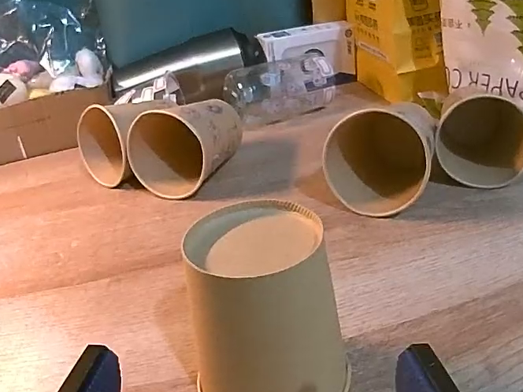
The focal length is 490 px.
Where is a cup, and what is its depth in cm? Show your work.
Location: (275, 375)
Edge pixels: (194, 333), (336, 306)
Span in pixels = √((336 - 194)² + (333 - 306)²) = 145 px
Real span ≈ 5.4 cm
Distance = focal length × real span / span in pixels = 490 × 5.4 / 145 = 18.2 cm
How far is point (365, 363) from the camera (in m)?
0.215
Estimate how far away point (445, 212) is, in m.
0.312
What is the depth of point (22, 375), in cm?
22.7
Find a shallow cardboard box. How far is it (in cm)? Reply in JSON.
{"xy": [35, 127], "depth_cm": 49.1}
